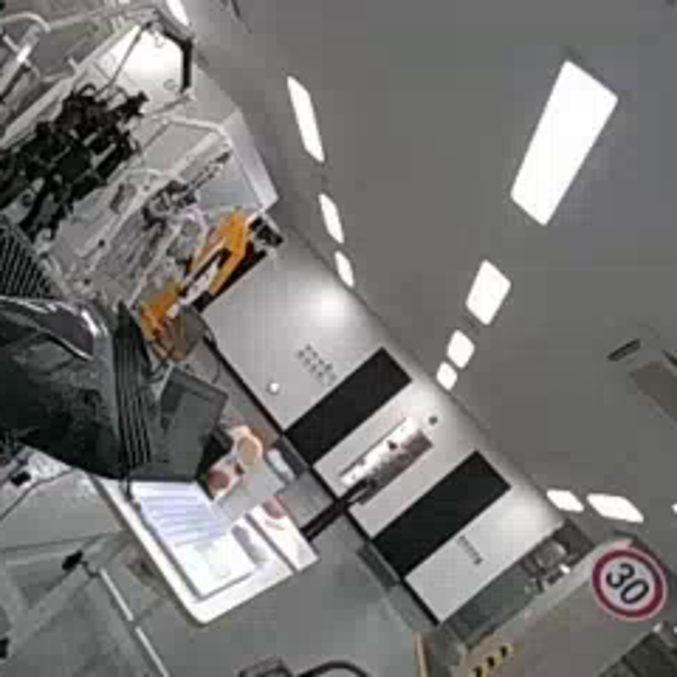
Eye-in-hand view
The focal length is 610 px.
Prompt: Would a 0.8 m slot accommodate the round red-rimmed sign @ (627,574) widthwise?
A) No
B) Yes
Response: B)

